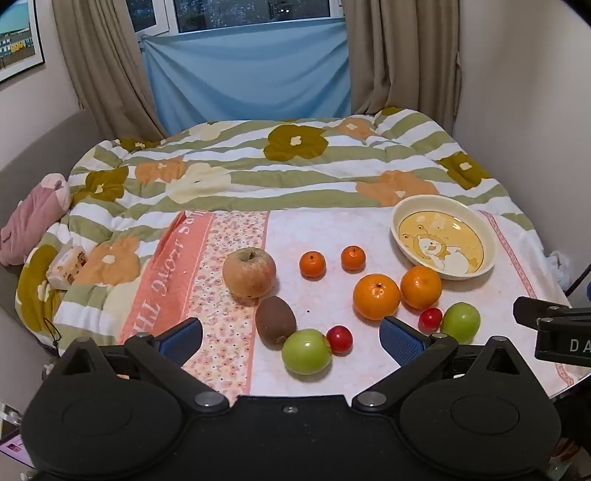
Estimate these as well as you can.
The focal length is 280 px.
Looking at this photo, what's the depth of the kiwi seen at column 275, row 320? 32.0 centimetres.
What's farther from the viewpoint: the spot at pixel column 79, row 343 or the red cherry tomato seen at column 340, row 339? The red cherry tomato seen at column 340, row 339.
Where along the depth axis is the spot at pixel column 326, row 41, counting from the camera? 114.6 centimetres.
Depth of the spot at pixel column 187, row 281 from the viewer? 41.3 centimetres.
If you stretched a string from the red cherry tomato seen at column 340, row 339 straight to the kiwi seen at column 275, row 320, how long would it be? 7.9 centimetres.
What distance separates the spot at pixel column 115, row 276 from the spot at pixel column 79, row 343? 73.5 centimetres.
